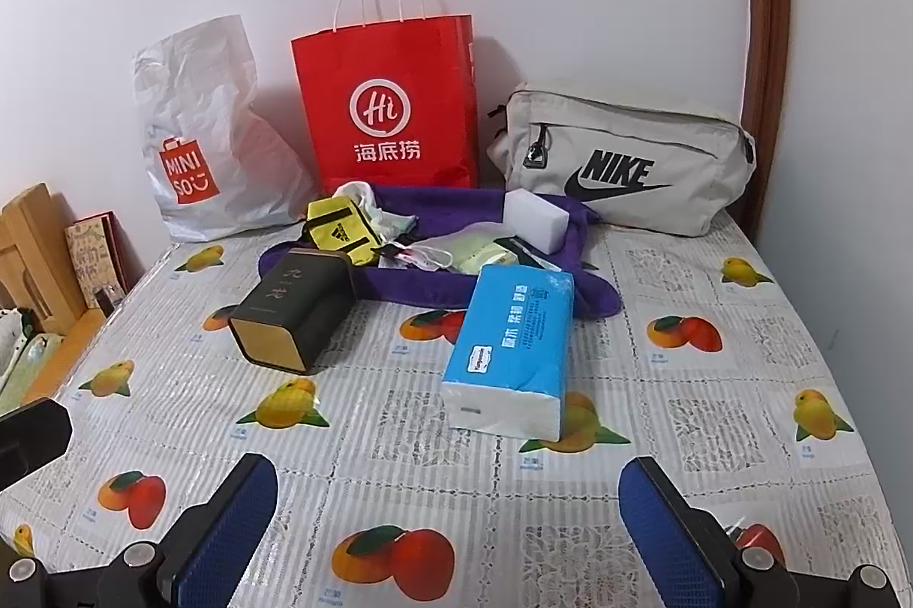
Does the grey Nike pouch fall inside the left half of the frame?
no

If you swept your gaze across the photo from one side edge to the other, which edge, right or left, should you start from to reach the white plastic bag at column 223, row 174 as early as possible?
left

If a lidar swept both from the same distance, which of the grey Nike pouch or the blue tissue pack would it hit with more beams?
the grey Nike pouch

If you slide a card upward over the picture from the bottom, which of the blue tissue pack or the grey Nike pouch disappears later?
the grey Nike pouch

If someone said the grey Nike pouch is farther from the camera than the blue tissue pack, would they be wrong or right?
right

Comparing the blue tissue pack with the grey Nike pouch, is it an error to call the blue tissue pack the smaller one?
no

